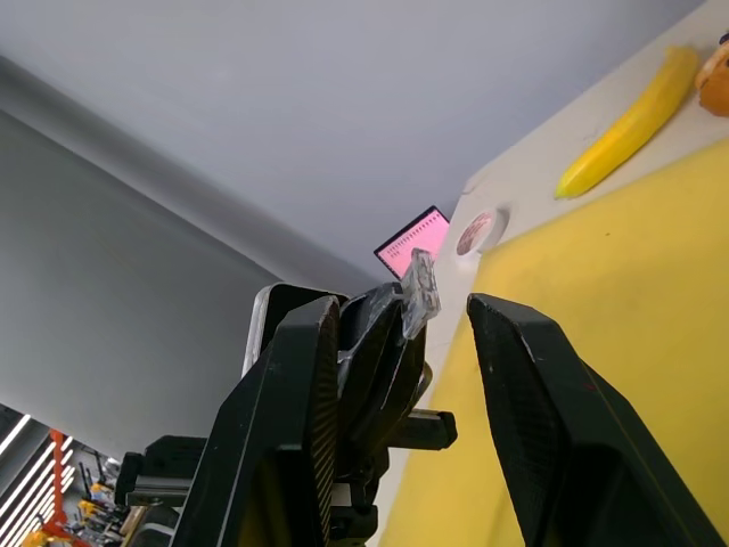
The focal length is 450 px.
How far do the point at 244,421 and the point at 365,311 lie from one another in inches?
1.93

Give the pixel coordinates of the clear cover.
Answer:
(419, 291)

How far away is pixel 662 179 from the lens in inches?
14.48

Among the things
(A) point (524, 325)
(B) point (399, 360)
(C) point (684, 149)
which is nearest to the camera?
(A) point (524, 325)

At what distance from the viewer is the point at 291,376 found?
0.067 metres

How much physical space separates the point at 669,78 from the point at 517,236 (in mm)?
216

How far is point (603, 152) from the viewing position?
0.472m

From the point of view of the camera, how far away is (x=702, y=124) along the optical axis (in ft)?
1.301

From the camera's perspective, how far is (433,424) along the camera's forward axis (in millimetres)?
182

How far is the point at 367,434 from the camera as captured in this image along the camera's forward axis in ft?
0.359

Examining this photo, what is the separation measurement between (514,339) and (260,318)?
0.413ft

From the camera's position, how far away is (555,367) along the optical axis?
0.221 ft

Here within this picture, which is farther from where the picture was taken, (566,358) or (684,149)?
(684,149)

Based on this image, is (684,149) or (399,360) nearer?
(399,360)

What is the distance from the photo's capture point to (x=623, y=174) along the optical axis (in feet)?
1.502

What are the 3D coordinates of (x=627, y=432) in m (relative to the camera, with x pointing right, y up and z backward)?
(0.036, -0.023, -0.061)

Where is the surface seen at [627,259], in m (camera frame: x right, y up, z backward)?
(0.210, 0.007, -0.353)
